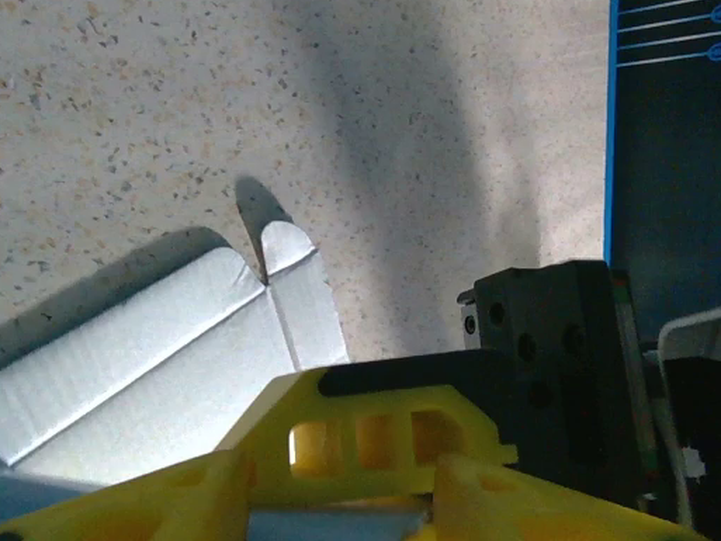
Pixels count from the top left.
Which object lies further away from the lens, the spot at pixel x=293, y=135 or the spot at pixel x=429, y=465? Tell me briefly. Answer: The farther one is the spot at pixel x=293, y=135.
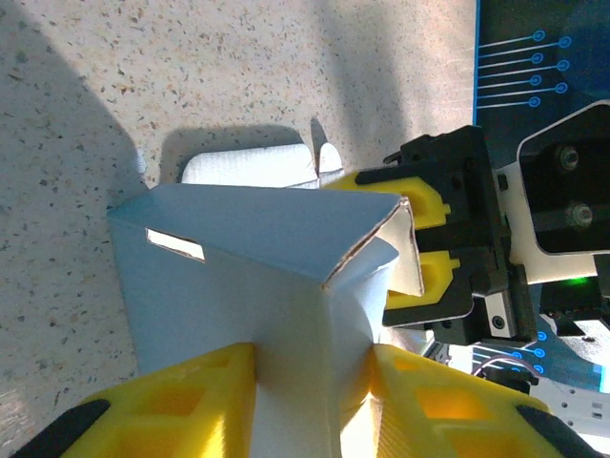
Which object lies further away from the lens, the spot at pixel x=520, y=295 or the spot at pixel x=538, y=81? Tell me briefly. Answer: The farther one is the spot at pixel x=538, y=81.
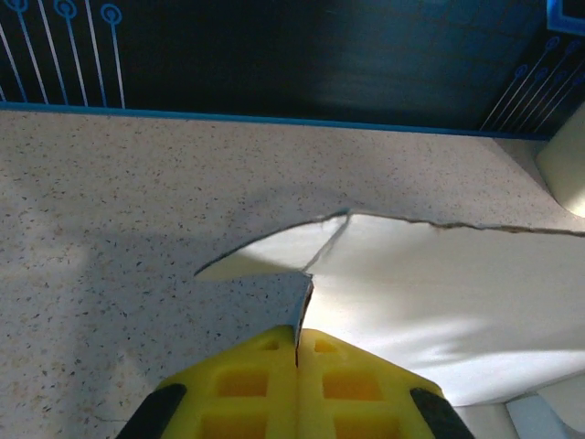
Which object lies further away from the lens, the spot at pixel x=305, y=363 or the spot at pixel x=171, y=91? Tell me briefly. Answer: The farther one is the spot at pixel x=171, y=91.
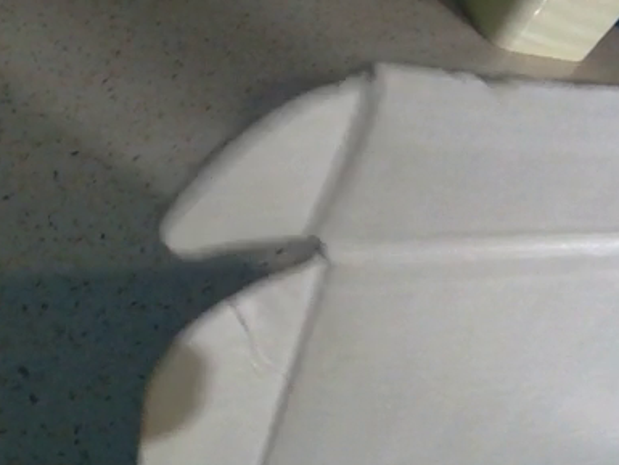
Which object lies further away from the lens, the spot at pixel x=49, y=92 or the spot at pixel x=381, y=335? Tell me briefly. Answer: The farther one is the spot at pixel x=49, y=92.
